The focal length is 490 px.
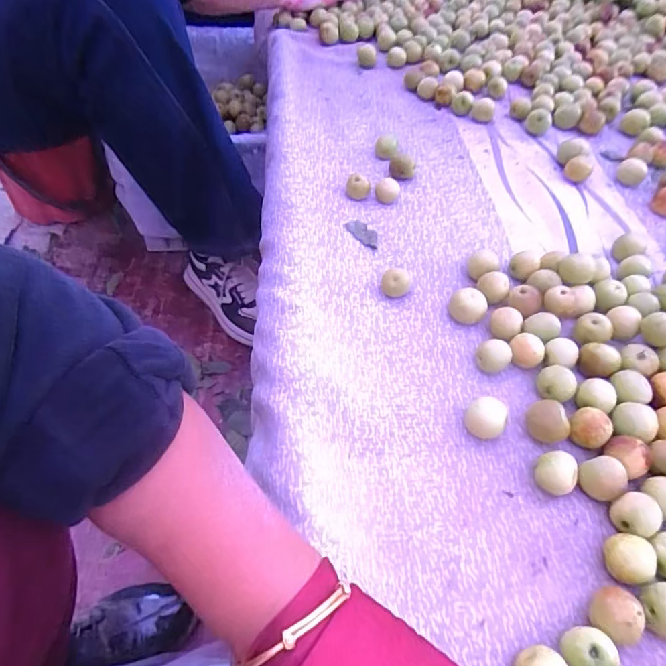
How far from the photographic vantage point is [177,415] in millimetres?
249

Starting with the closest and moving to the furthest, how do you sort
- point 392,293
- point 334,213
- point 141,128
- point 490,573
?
point 490,573, point 392,293, point 334,213, point 141,128

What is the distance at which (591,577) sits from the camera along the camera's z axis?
0.32 m

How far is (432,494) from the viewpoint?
0.36 m

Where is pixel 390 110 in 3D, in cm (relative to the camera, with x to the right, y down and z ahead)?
(8.3, -32.3, 71.8)

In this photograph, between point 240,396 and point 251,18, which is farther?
point 251,18

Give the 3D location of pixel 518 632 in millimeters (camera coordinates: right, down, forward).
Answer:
(111, 178, 294)

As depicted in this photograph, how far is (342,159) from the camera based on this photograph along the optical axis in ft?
2.01

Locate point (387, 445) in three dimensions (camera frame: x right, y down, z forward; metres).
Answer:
(0.042, 0.086, 0.377)

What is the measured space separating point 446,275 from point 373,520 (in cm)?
25.3

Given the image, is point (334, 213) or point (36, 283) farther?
point (334, 213)

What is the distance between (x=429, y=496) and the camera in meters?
0.36

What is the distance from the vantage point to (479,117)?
0.70 meters

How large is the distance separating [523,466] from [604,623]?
0.11 meters

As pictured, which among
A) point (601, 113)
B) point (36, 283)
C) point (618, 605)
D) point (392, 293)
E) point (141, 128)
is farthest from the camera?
point (601, 113)

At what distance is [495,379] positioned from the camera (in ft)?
1.37

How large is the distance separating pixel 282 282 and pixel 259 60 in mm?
755

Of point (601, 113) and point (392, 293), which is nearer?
point (392, 293)

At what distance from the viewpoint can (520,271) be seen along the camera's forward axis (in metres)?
0.49

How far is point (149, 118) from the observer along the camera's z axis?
578 millimetres

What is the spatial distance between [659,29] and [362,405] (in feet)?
3.08

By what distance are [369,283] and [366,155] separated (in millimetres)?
231

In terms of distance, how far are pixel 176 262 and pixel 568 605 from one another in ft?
2.70
